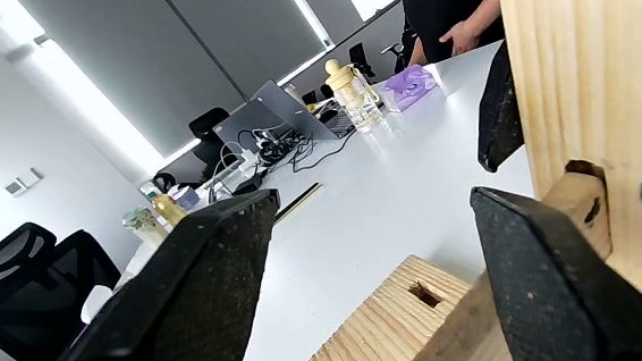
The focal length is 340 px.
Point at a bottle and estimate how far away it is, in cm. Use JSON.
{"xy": [355, 95], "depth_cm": 83.6}
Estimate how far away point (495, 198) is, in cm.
8.7
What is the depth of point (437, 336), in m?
0.088
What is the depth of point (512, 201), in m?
0.080
